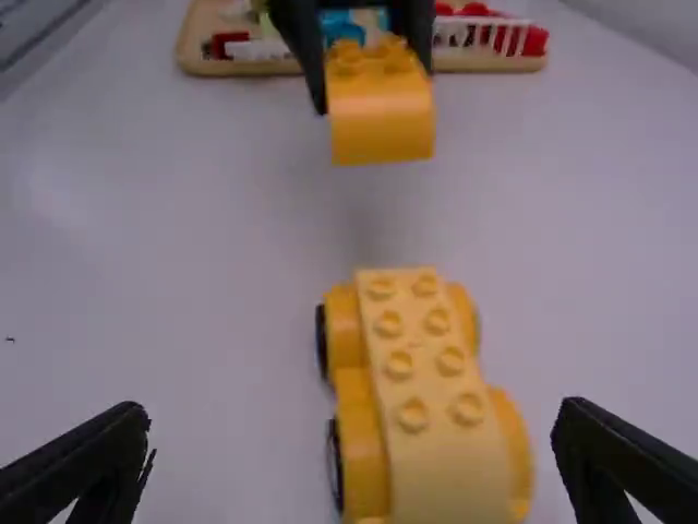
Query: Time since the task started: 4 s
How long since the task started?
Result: 4 seconds
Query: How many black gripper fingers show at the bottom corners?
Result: There are two black gripper fingers at the bottom corners.
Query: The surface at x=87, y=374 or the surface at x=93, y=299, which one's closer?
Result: The surface at x=87, y=374 sits closer.
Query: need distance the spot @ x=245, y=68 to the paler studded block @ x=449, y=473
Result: Straight line: 37.5 centimeters.
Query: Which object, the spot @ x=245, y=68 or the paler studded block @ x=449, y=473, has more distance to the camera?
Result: The spot @ x=245, y=68 is further away.
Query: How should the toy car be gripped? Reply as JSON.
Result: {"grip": "close gently on both sides of the body", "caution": "it may roll on its wheels"}
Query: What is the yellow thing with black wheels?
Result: A toy car made of building blocks
